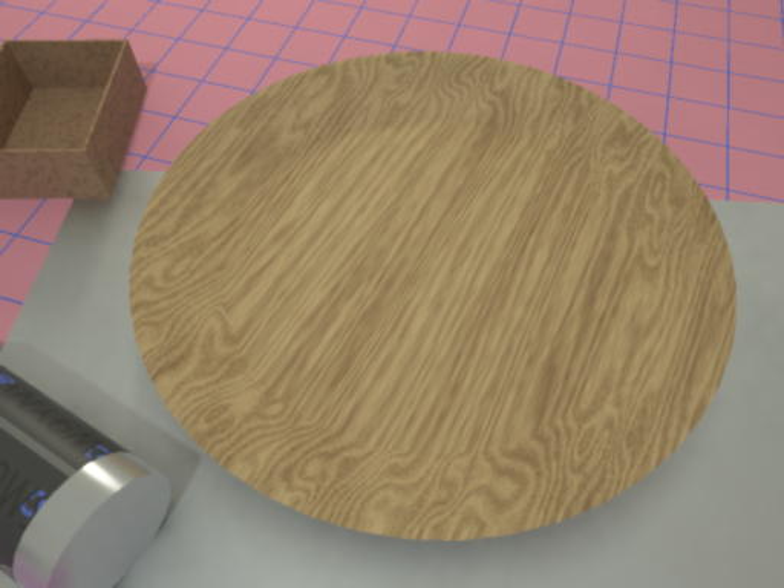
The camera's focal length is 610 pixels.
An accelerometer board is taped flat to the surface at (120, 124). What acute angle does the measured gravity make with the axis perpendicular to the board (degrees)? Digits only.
90
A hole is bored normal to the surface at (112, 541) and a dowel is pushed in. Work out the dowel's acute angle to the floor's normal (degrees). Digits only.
90
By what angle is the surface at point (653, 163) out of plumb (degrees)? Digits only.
60
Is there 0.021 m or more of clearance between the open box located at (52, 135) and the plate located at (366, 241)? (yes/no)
Yes
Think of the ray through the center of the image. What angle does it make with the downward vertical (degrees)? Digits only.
34
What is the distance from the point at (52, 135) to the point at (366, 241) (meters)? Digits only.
0.202
